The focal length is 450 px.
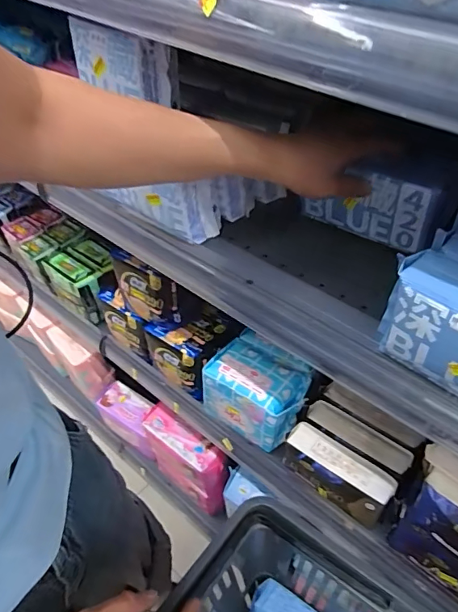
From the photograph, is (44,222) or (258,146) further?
(44,222)

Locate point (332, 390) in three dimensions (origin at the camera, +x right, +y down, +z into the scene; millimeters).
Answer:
(155, 129, 653)

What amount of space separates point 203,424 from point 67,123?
52.5 cm

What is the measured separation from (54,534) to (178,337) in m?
0.416

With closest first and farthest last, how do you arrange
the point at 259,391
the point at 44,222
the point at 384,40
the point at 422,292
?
the point at 384,40 < the point at 422,292 < the point at 259,391 < the point at 44,222

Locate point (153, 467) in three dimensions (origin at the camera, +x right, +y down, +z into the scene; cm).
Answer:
(-17.8, 38.6, 103.6)

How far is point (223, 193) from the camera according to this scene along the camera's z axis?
525 mm

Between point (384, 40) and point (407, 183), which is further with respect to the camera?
point (407, 183)

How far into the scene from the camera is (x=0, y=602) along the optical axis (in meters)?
0.290

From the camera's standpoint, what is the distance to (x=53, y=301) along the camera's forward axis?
0.974 metres

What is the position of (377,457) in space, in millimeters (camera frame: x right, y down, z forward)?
(198, 202, 568)

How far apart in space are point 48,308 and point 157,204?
1.971 ft

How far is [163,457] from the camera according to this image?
3.060 ft

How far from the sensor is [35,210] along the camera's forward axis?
1.009 m

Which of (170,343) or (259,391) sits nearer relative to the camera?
(259,391)

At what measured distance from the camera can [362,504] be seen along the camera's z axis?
1.781ft

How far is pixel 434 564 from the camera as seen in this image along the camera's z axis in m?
0.493

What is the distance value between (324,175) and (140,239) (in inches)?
9.64

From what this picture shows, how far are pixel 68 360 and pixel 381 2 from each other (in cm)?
96.4

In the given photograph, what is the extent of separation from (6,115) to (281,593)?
1.683 feet

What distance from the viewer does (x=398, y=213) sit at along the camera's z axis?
46.2 cm

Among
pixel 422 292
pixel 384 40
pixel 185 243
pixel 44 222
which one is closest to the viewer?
pixel 384 40

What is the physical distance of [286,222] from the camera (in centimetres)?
55.6
